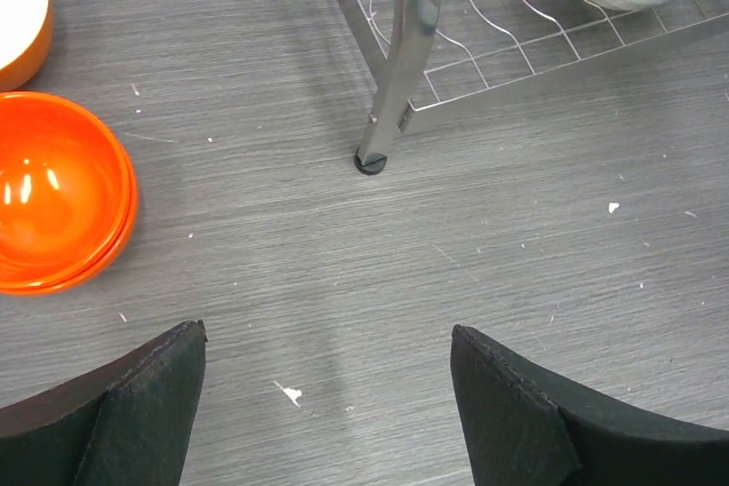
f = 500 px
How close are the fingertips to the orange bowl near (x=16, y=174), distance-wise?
9.5 inches.

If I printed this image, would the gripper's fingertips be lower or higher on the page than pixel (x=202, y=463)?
Higher.

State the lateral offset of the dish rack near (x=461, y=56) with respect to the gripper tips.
Right: 4.1 inches.

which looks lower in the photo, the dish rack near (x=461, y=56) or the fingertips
The fingertips.

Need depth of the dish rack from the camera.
15.3 inches.

